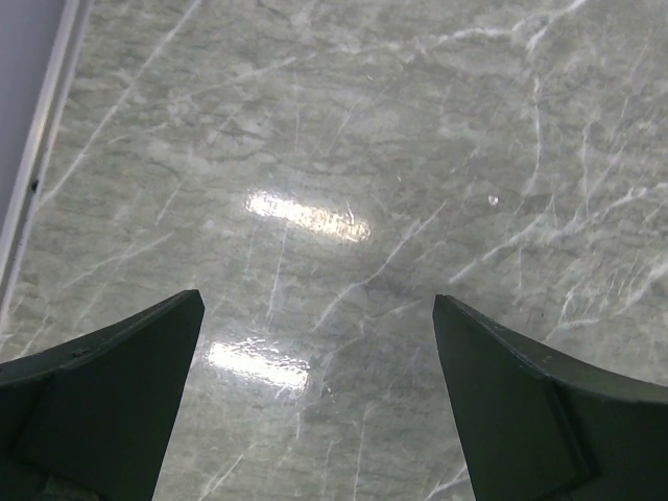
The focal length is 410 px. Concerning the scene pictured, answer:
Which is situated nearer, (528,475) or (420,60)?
(528,475)

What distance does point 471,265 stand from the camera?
29.2cm

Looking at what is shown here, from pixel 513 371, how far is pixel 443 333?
54 mm

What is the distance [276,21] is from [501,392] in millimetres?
300

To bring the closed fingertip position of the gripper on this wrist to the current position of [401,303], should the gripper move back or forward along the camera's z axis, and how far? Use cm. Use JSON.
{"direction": "forward", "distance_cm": 14.4}

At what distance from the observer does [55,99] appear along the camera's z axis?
31.8 centimetres

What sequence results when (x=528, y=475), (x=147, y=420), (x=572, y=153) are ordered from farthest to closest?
1. (x=572, y=153)
2. (x=147, y=420)
3. (x=528, y=475)

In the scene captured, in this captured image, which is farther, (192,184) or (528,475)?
(192,184)

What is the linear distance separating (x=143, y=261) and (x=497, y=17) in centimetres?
31.4

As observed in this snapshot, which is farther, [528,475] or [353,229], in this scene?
[353,229]

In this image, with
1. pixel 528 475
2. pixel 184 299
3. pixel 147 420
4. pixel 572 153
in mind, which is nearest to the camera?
pixel 528 475

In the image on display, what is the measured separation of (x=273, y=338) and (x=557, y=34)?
300mm

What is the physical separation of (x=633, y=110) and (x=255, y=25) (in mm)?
280

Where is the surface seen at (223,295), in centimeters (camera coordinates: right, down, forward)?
(-7.9, 3.1, 29.9)

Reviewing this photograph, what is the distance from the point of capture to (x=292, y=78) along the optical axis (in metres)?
0.298

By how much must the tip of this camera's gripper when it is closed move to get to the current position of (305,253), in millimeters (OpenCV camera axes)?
(-14, -18, 147)

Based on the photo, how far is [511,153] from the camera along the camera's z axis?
0.291m

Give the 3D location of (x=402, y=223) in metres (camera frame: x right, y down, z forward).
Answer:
(0.050, -0.021, 0.294)

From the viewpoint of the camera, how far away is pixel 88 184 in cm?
30.4

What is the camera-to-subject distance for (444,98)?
293 millimetres

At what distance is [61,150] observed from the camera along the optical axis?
30.5 centimetres

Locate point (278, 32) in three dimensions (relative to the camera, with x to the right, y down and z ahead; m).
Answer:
(-0.040, -0.162, 0.299)

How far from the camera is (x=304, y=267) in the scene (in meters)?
0.297

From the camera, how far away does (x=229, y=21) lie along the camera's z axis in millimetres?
300

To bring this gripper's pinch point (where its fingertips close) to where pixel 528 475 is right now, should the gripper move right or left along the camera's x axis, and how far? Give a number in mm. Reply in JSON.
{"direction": "right", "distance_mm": 44}

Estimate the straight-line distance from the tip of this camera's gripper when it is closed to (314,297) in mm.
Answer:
148

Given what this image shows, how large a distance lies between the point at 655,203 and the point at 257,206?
285mm
